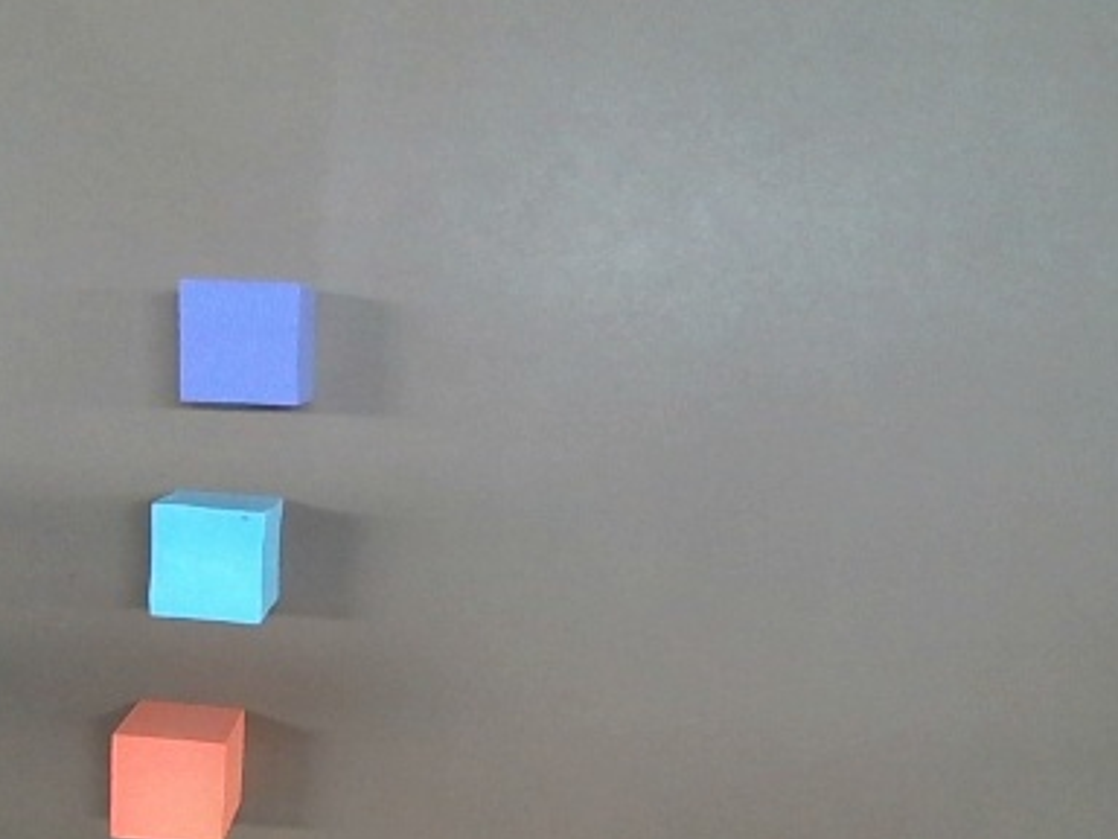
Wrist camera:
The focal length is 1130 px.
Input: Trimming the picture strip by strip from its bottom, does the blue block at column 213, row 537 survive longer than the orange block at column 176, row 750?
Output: Yes
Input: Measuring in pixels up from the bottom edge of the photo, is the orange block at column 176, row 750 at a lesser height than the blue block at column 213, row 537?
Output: Yes
